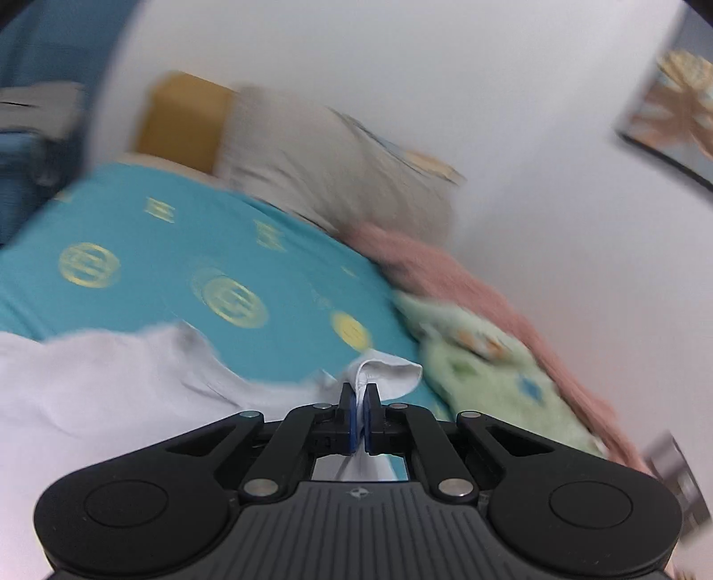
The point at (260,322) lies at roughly 393 mm from the camera.
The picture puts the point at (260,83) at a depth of 676 mm.
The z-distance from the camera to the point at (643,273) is 589 mm.
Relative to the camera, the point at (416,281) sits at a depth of 642 mm.
